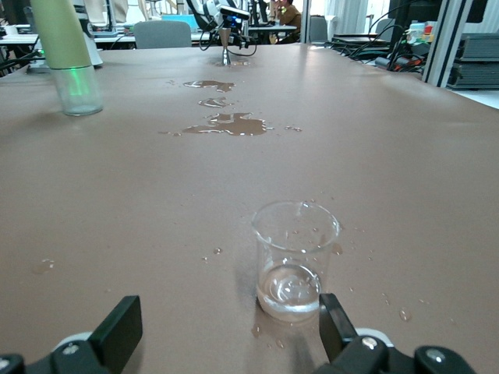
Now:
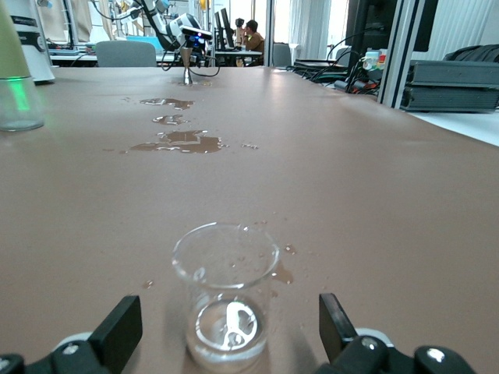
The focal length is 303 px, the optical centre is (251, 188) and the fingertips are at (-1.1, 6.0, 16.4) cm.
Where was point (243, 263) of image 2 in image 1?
[301, 235]
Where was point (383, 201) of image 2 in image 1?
[427, 183]
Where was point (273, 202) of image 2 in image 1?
[320, 182]
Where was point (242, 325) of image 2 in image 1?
[302, 285]
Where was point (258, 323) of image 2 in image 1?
[315, 285]
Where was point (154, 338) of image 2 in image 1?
[228, 294]
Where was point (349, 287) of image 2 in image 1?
[393, 260]
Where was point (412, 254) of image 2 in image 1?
[454, 233]
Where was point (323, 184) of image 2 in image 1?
[367, 166]
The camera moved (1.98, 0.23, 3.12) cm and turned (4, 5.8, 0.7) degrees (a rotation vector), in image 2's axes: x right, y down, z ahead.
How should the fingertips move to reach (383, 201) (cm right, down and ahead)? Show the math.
Match in image 1: (427, 183)
Lens distortion: small
Corrected for the turn = (427, 183) rotated by (-4, -5.8, -0.7) degrees = (388, 202)
Disparity in x = 388 - 383 = 5 px, too small to triangulate
Depth by eye ≈ 32.3 cm
Right of the camera = (x - centre x) × depth / focal length = (383 - 251) × 32.3 / 303 = 14.1 cm
Down from the camera = (y - centre y) × depth / focal length = (201 - 188) × 32.3 / 303 = 1.4 cm
Offset = (right, down, depth) - fingertips = (14.1, 1.4, 32.3) - (-1.1, 6.0, 16.4) = (15.2, -4.6, 15.9) cm
Would the fingertips close on that exact spot? no
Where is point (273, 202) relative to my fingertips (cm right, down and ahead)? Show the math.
Match in image 1: (320, 182)
Lens distortion: small, but there's too little parallax to triangulate reliably
Depth by eye ≈ 31.4 cm
Right of the camera = (x - centre x) × depth / focal length = (273 - 251) × 31.4 / 303 = 2.3 cm
Down from the camera = (y - centre y) × depth / focal length = (202 - 188) × 31.4 / 303 = 1.5 cm
Offset = (right, down, depth) - fingertips = (2.3, 1.5, 31.4) - (-1.1, 6.0, 16.4) = (3.4, -4.5, 15.0) cm
Would the fingertips close on that exact spot? no
